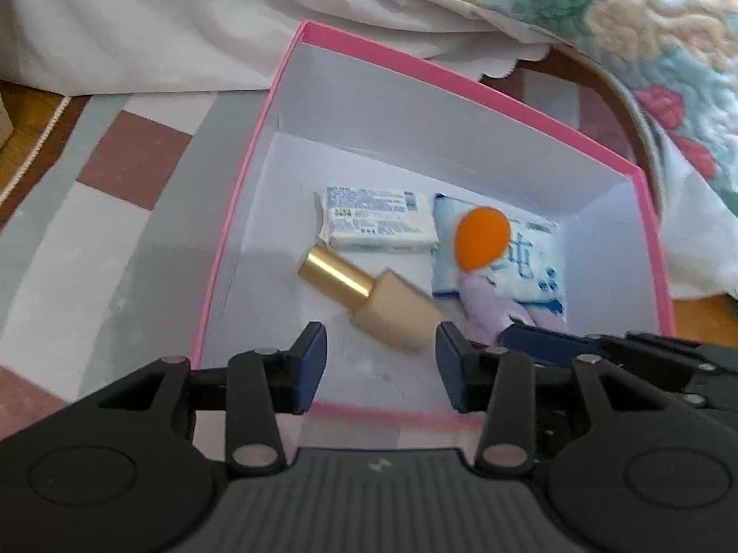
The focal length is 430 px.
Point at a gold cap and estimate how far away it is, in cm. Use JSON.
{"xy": [327, 271], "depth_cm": 24.7}
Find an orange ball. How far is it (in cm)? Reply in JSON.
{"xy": [482, 235], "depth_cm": 28.1}
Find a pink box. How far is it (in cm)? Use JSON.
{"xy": [355, 111], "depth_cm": 28.1}
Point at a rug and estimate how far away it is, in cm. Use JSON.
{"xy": [89, 286], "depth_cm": 21.1}
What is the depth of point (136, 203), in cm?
24.3
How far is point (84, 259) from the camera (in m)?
0.216
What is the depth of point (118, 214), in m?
0.235
